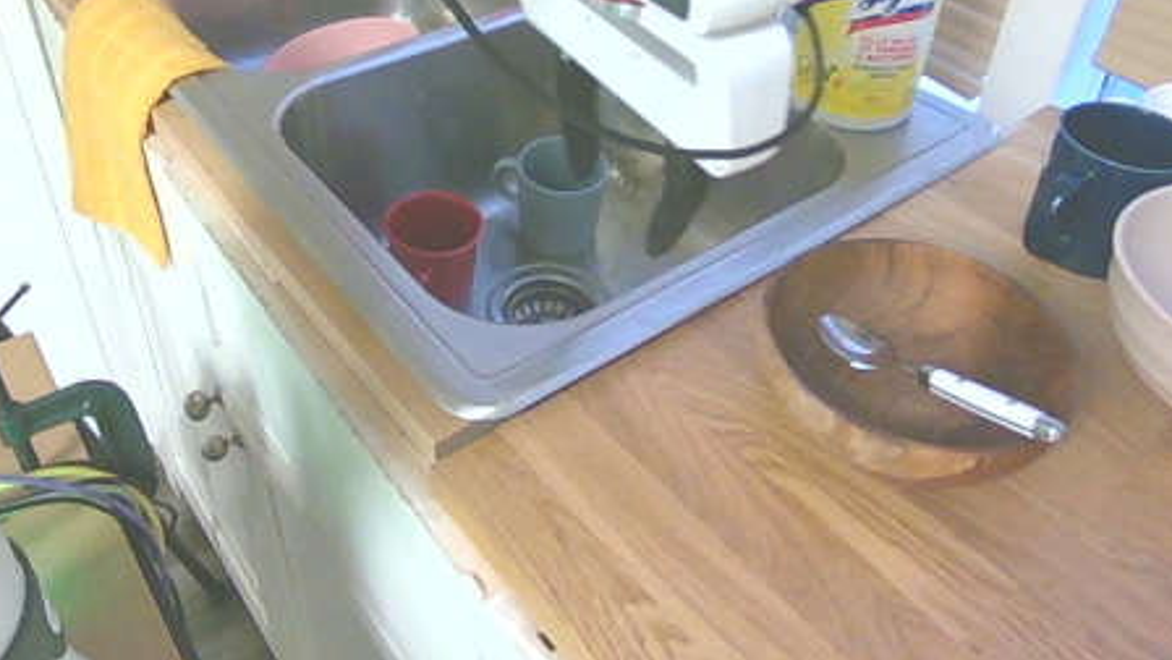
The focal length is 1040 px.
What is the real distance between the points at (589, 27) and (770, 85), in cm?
12.5
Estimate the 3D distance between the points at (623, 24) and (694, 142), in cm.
7.6
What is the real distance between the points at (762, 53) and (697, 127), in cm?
5.4
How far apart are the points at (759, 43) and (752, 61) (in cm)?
1.0
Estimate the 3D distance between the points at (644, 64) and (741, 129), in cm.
7.3
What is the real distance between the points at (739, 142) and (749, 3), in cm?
6.7
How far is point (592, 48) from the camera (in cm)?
57.2
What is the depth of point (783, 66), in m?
0.48
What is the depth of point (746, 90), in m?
0.47
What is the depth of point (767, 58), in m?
0.47
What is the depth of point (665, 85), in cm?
52.0
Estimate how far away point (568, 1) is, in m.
0.58
